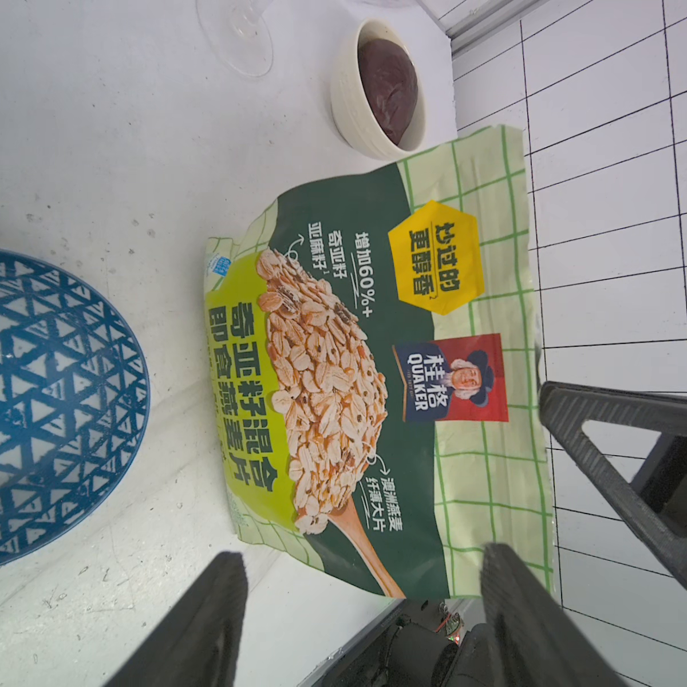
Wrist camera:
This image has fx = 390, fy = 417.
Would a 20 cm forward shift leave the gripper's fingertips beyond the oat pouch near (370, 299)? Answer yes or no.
Yes
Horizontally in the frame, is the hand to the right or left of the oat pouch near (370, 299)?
Left
